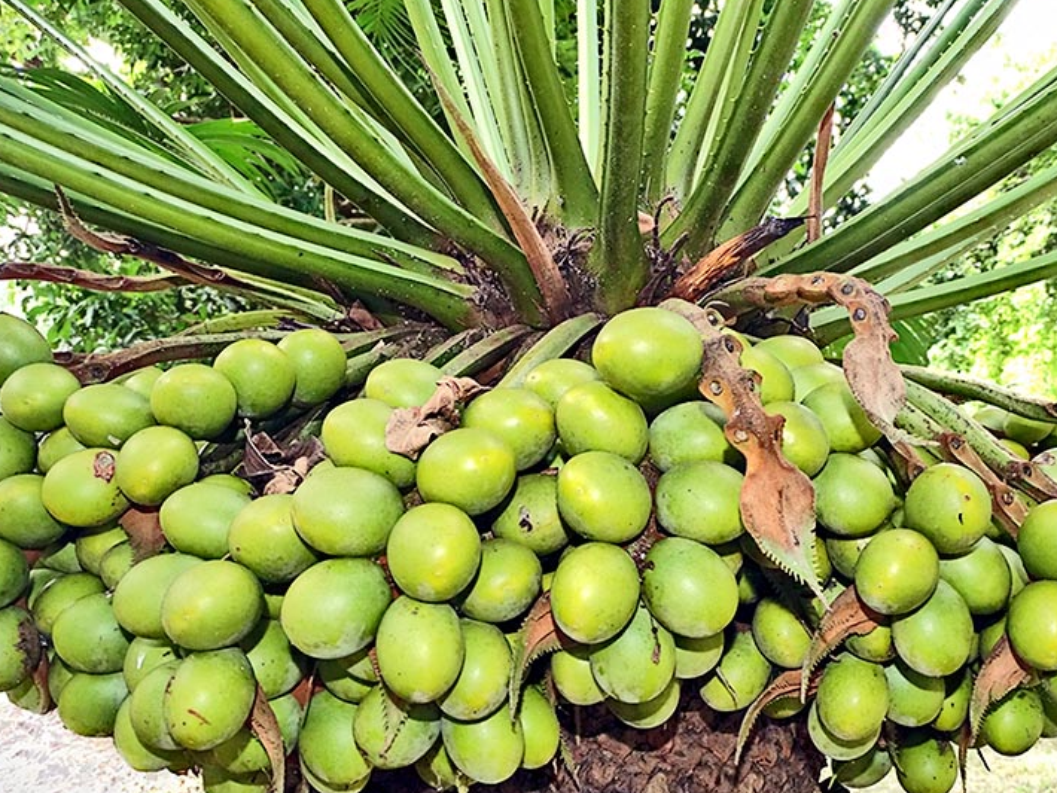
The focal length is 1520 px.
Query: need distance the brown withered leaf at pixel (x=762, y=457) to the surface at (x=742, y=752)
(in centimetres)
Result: 32.8 cm
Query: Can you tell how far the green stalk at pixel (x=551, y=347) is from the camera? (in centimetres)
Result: 80.0 cm
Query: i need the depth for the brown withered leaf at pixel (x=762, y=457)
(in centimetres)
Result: 65.1 cm
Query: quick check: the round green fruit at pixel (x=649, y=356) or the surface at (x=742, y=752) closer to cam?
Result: The round green fruit at pixel (x=649, y=356)
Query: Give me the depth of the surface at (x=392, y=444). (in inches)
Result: 26.8 in
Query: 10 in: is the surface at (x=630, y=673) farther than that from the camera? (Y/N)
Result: Y
